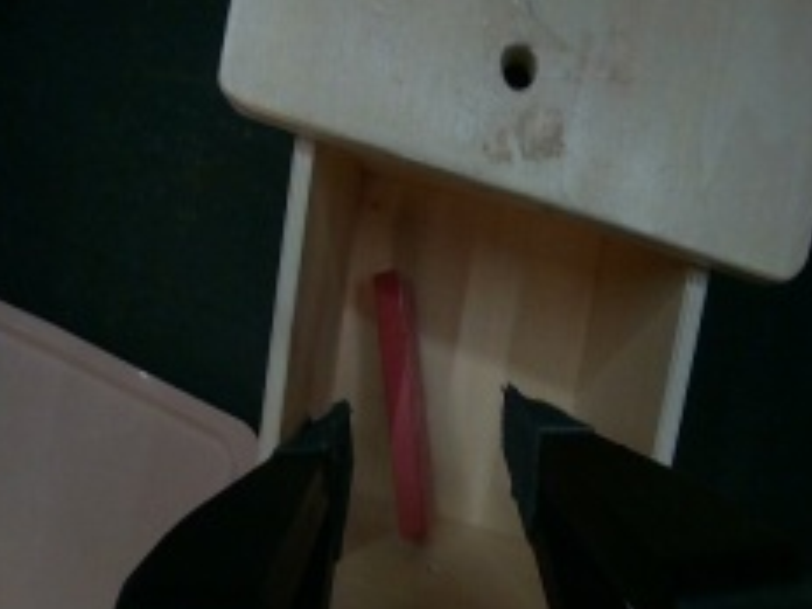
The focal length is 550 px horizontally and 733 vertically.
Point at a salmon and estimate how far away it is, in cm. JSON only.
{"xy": [400, 386], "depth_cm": 22.3}
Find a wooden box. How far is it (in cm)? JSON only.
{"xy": [554, 54], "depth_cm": 12.9}
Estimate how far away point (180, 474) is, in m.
0.24
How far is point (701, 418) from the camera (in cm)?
22.9
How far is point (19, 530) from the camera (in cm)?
25.2
